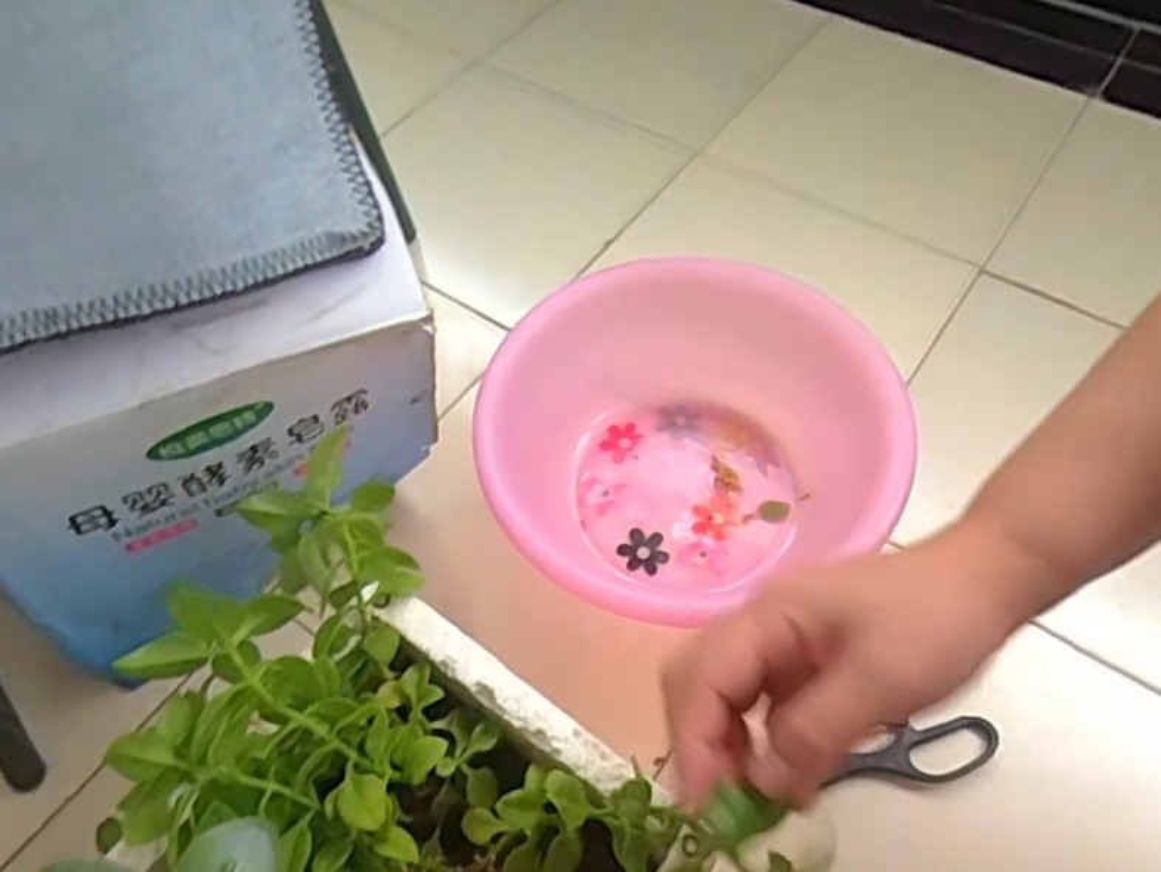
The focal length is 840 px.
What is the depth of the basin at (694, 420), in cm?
61.4
